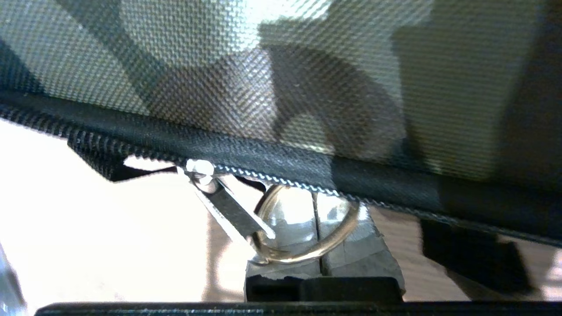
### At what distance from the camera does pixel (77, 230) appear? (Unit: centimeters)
Around 34.4 cm.

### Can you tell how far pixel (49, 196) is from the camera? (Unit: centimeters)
Roughly 34.5 cm.

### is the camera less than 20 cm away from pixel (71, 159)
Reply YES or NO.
NO

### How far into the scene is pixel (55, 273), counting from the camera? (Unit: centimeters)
Roughly 37.6 cm.

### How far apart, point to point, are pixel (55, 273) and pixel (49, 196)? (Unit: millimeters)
Best guess: 113 mm.

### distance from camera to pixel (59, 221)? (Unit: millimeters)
About 350 mm.

